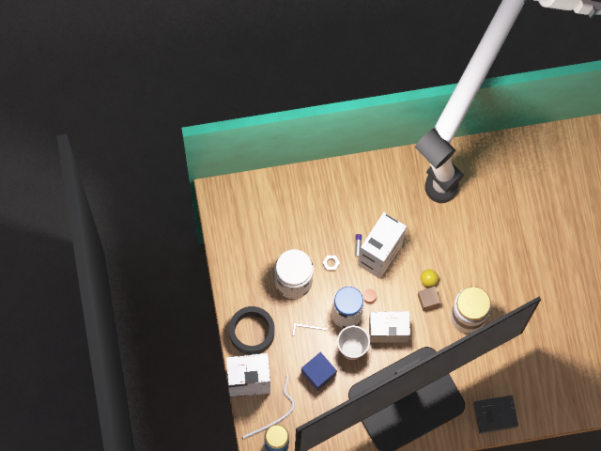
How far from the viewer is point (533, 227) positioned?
16.039 ft

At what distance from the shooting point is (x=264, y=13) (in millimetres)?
5646

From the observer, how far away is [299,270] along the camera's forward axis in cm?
471.5

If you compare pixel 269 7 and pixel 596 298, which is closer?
pixel 596 298

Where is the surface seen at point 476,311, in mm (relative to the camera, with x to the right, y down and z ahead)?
(379, 185, 4697)

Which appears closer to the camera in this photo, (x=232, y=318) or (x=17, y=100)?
(x=232, y=318)

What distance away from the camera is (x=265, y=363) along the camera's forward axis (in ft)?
15.268

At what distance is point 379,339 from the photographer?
478.6 cm

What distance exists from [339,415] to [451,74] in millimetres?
1451

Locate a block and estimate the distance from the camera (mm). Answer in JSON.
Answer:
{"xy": [318, 371], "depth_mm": 4746}

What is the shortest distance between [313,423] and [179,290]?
120.0 centimetres

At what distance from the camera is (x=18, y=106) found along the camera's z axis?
5.576 m

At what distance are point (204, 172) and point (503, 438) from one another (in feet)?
2.905

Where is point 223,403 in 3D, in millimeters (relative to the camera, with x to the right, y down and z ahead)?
(-189, 440, 5394)

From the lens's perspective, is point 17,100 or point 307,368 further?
point 17,100

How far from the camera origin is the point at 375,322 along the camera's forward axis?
4.751m

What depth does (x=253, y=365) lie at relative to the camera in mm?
4652

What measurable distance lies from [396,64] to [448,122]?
46.53 inches
